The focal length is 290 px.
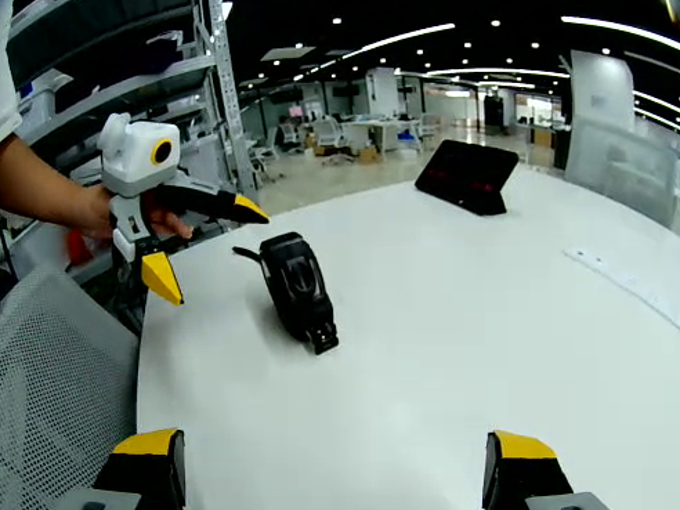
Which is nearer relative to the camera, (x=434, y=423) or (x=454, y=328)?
(x=434, y=423)

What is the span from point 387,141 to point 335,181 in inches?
65.10

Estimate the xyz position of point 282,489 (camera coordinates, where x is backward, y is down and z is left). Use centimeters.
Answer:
(-14.1, 15.0, 3.7)

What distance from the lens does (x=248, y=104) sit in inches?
201.95

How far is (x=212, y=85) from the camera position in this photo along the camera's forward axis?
3.819 ft

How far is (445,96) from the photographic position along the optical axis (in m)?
5.15

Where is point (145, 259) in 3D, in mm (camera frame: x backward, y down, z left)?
(-190, -1, 149)

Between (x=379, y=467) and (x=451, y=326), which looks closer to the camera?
(x=379, y=467)

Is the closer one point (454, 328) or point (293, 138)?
point (454, 328)

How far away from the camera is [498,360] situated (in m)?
0.21

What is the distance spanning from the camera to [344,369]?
0.23 m

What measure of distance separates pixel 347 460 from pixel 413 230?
361 millimetres

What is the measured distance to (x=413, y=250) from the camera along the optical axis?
0.40 meters

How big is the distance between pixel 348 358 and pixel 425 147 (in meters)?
5.04

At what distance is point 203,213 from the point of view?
300 millimetres

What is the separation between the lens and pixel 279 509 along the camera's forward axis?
0.13 metres

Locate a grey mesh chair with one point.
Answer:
(28,393)

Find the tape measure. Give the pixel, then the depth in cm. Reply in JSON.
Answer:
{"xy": [296, 286], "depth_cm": 25.4}

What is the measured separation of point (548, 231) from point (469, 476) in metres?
0.42
